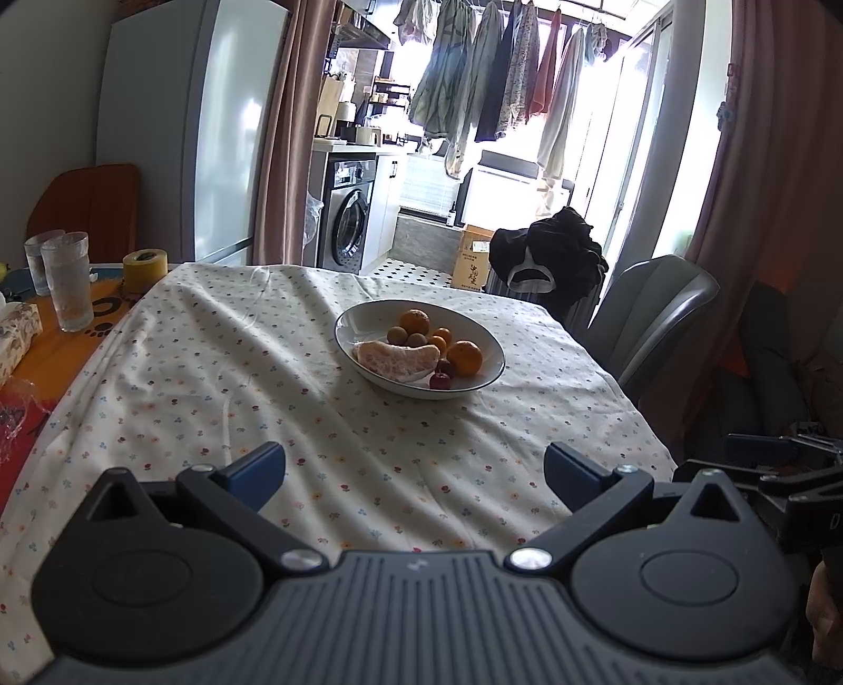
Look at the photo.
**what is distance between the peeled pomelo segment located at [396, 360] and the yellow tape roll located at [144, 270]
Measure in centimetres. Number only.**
43.2

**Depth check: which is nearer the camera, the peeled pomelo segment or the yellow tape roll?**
peeled pomelo segment

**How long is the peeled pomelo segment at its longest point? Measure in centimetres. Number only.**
8.9

